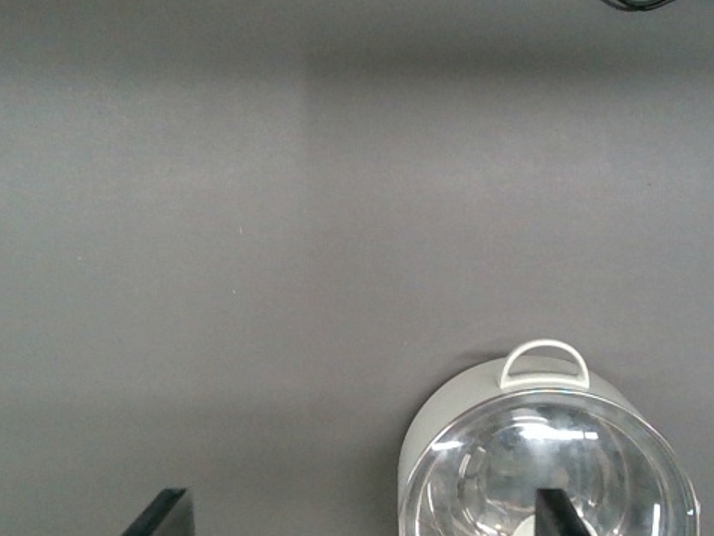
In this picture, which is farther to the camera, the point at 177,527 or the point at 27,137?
the point at 27,137

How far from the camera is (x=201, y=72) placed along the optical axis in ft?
1.928

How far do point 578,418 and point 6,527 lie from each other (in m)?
0.609

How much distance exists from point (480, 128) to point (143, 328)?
1.291 ft

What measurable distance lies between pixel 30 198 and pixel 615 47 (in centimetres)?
59.7

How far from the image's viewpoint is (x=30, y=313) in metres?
0.615

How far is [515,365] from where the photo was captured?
0.482 m

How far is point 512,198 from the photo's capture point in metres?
0.565

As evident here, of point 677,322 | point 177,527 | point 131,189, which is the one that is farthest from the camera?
point 131,189

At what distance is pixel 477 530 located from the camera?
54.5cm

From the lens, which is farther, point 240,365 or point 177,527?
point 240,365

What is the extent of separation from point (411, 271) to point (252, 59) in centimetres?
25.8

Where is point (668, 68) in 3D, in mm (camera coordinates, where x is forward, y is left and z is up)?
(547, -298, 191)

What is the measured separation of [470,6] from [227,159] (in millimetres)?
277

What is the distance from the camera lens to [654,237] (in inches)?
21.79

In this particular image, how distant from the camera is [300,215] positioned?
0.584 meters

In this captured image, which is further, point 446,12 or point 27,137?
point 27,137

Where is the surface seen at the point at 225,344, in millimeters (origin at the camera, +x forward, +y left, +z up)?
(597, 133, -79)

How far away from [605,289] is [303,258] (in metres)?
0.301

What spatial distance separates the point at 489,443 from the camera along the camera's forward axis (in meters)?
0.550

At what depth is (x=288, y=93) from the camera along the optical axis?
1.905 feet

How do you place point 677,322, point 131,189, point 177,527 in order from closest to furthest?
1. point 177,527
2. point 677,322
3. point 131,189

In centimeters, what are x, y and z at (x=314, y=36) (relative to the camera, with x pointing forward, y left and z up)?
(57.7, 4.0, 22.2)
